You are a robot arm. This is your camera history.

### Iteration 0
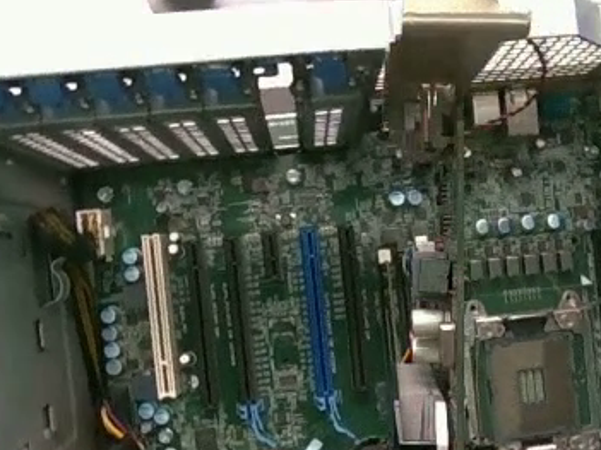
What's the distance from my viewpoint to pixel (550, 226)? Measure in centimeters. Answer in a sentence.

The distance from the camera to pixel (550, 226) comes out to 36.5 cm.


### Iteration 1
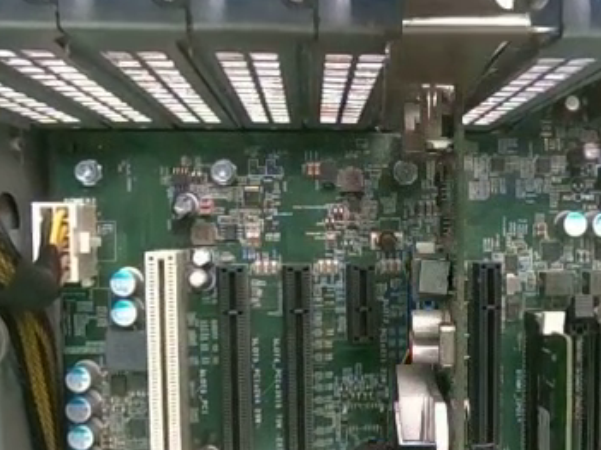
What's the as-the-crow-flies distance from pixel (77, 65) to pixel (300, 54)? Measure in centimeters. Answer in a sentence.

The segment joining pixel (77, 65) and pixel (300, 54) has a length of 4.4 cm.

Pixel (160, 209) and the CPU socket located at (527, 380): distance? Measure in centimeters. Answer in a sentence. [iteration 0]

The CPU socket located at (527, 380) lies at a distance from pixel (160, 209) of about 22.3 cm.

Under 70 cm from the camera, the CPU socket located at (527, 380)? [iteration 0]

Yep.

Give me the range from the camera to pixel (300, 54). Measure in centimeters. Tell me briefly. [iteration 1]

The camera sees pixel (300, 54) at a depth of 12.8 cm.

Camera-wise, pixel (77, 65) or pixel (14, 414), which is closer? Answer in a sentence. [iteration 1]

Of pixel (77, 65) and pixel (14, 414), the one in front from the camera's view is pixel (77, 65).

